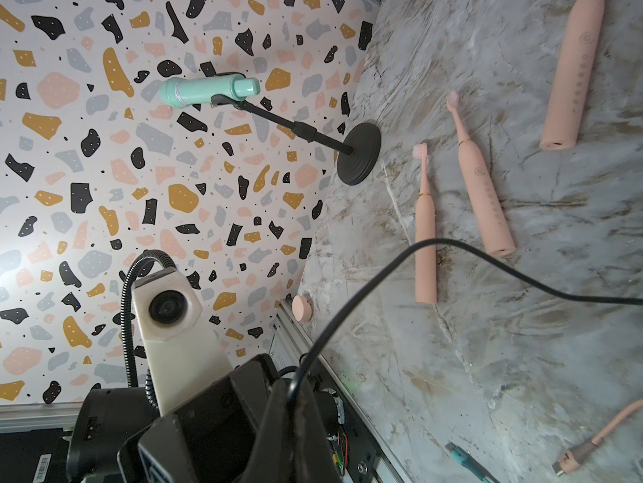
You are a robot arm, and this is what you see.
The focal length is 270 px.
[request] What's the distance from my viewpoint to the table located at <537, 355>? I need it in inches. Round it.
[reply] Close to 11 inches.
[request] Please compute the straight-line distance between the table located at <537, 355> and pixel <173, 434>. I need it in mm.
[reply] About 302 millimeters apart.
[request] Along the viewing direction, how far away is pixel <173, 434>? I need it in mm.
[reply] Roughly 126 millimeters.
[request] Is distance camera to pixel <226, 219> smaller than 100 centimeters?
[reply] yep
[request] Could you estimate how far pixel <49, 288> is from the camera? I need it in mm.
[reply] About 482 millimeters from the camera.
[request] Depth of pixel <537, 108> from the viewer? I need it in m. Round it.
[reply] 0.31 meters, roughly.
